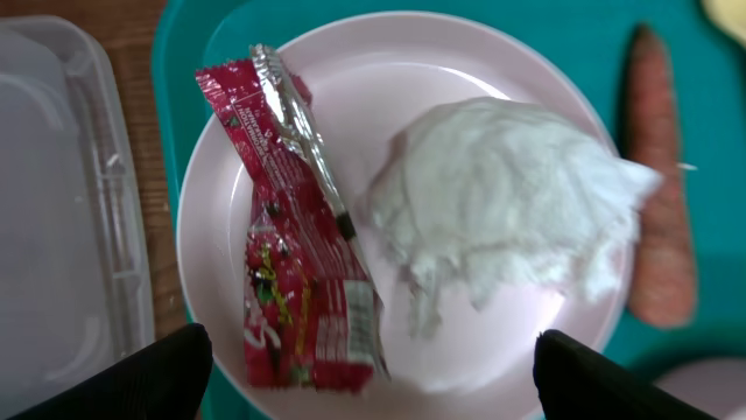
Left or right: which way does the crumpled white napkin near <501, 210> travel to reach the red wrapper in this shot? Left
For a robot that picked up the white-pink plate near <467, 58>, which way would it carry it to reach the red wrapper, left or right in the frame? Left
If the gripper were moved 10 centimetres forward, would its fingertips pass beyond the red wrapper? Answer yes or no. Yes
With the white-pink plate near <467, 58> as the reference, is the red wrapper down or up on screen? Down
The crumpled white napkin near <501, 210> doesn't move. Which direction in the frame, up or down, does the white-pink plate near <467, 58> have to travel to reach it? Down
